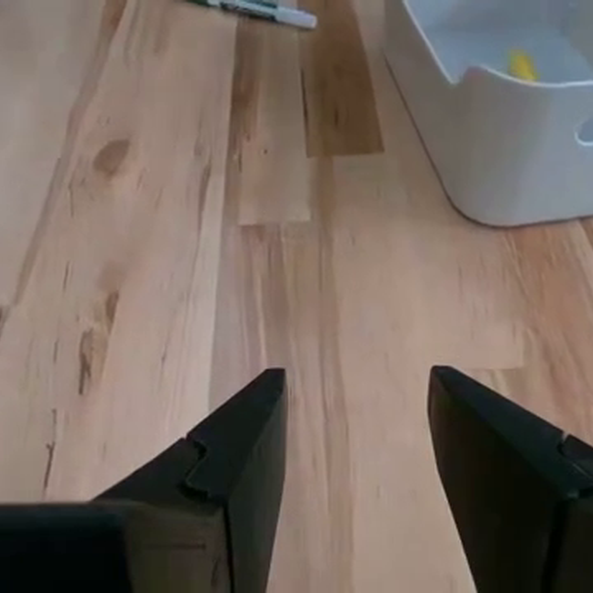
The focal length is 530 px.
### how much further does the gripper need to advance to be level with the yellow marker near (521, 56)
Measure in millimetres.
281 mm.

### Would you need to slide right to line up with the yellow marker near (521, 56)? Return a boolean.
True

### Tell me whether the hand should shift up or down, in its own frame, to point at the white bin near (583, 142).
Up.

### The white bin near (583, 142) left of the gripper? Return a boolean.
False

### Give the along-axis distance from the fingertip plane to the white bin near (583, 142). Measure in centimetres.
13.0 cm.

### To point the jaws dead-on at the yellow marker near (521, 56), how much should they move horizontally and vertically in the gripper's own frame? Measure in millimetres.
Right 123 mm, then up 82 mm.

